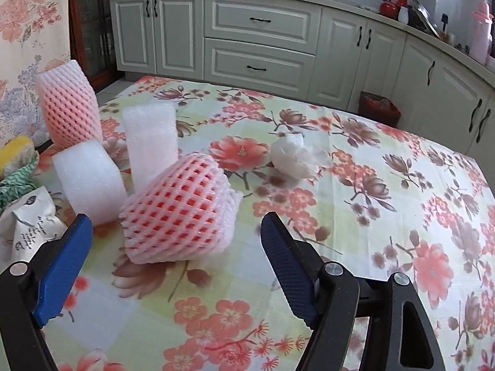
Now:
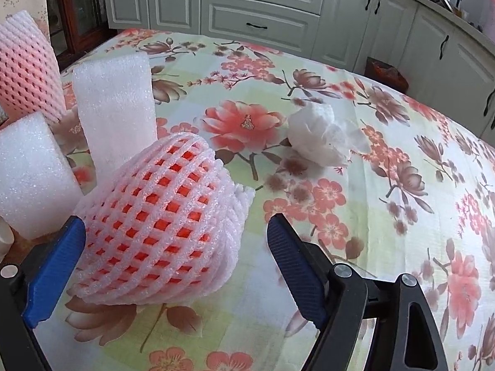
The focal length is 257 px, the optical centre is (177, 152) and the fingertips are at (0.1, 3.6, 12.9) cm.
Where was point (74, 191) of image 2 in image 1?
[123, 193]
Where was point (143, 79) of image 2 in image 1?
[170, 119]
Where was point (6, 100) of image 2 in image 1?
[56, 129]
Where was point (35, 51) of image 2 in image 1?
[83, 93]
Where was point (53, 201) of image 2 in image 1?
[110, 200]
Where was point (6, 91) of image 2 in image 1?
[59, 122]
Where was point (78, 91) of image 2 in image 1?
[126, 126]
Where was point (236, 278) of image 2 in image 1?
[234, 251]
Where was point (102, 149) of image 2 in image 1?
[139, 167]
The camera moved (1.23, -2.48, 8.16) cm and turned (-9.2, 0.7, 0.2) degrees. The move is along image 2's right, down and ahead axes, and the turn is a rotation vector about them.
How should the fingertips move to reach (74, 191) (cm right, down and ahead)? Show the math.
Match in image 1: (123, 193)
Lens distortion: too large to triangulate
Estimated depth: about 14.5 cm
Right of the camera: about -6.2 cm
Down from the camera: about 2.4 cm
Offset = (right, down, depth) - fingertips = (-6.2, 2.4, 14.5) - (0.1, 3.6, 12.9) = (-6.3, -1.2, 1.6) cm
Would closing now pinch that exact spot? no
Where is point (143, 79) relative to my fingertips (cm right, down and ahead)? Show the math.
Match in image 1: (170, 119)
Lens distortion: too large to triangulate
Estimated depth: about 16.1 cm
Right of the camera = (x - centre x) * depth / focal length = (143 - 177) * 16.1 / 257 = -2.1 cm
Down from the camera = (y - centre y) * depth / focal length = (79 - 152) * 16.1 / 257 = -4.6 cm
Offset = (right, down, depth) - fingertips = (-2.1, -4.6, 16.1) - (0.1, 3.6, 12.9) = (-2.2, -8.2, 3.2) cm
Would closing now pinch that exact spot? no
